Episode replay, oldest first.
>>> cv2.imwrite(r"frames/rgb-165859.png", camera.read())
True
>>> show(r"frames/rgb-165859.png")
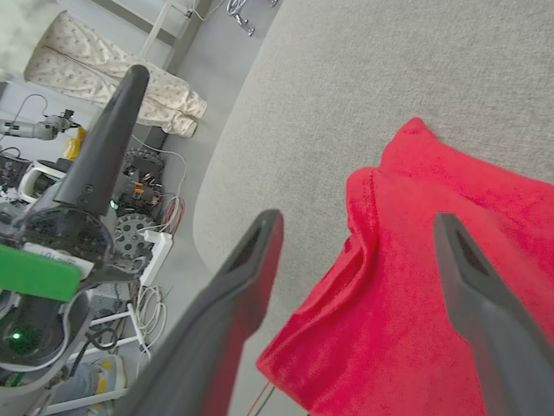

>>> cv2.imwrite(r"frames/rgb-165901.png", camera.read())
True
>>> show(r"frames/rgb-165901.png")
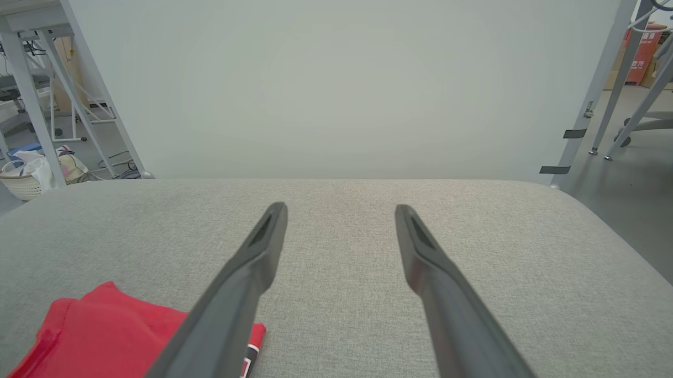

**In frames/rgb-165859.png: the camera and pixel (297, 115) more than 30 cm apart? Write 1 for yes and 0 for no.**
1

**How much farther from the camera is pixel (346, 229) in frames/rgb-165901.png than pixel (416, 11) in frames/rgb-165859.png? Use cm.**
10.7 cm

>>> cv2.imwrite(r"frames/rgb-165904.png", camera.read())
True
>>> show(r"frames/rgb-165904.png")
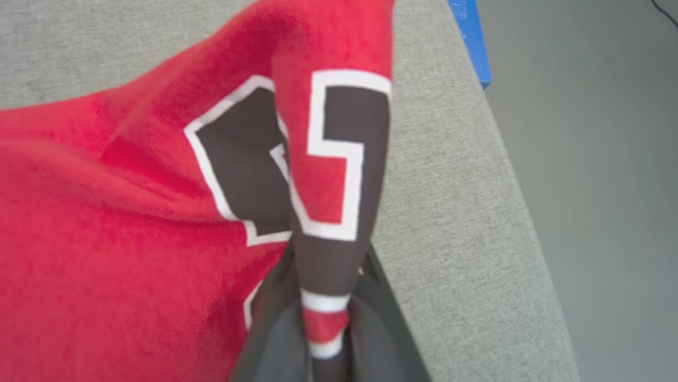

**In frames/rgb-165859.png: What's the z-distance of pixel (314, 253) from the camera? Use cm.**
30.2 cm

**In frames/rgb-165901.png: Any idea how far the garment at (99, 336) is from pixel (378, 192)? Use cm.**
39.1 cm

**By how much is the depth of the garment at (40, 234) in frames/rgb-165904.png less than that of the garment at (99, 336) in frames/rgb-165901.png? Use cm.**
9.0 cm

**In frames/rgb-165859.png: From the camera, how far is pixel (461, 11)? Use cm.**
22.8 cm

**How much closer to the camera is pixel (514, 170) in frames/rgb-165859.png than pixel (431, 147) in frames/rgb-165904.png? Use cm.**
3.7 cm

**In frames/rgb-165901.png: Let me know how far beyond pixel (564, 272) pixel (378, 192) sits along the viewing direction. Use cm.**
16.4 cm

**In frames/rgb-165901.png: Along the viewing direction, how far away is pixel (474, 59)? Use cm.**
54.8 cm

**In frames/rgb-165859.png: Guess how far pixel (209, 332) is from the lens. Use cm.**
7.3 cm

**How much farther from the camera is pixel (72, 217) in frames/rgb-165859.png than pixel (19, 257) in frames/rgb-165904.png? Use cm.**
9.2 cm

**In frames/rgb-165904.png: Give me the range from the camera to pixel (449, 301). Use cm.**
18.8 cm

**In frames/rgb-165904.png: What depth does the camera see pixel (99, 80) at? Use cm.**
17.0 cm

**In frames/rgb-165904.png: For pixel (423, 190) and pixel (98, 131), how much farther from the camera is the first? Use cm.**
4.4 cm

